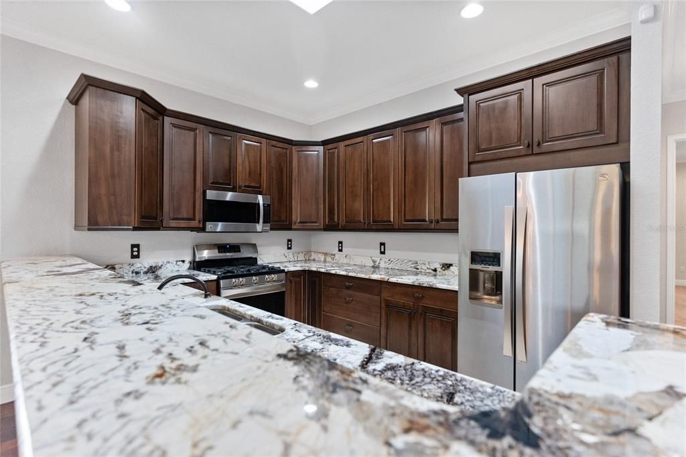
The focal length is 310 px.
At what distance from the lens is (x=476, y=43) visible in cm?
266

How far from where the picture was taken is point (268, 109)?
157 inches

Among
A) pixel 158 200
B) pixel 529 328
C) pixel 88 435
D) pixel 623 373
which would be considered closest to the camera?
pixel 88 435

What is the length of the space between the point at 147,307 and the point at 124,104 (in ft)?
7.49

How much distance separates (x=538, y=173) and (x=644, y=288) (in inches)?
33.9

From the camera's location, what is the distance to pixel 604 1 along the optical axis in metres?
2.17

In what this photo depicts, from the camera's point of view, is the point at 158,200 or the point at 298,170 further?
the point at 298,170

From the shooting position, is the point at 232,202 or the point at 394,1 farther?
the point at 232,202

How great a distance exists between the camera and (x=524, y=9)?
88.2 inches

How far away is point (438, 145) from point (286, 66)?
1.64m

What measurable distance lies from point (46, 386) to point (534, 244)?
7.03 feet

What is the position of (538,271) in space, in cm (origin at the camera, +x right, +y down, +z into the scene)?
(117, 26, 187)

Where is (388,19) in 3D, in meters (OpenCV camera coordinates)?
(0.34, -1.55, 2.33)

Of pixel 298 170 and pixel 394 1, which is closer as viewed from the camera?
pixel 394 1

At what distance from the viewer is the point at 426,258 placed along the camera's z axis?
3256mm

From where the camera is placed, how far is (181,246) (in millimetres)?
3275

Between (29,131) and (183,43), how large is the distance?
1388mm

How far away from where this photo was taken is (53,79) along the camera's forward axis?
256 centimetres

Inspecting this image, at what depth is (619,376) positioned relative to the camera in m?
0.52

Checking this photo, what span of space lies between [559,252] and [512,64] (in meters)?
1.86

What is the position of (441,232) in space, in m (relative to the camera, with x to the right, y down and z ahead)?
(0.90, 0.03, 2.84)

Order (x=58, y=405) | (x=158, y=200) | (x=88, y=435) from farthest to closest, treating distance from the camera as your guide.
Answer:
(x=158, y=200)
(x=58, y=405)
(x=88, y=435)

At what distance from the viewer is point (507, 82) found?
224 centimetres
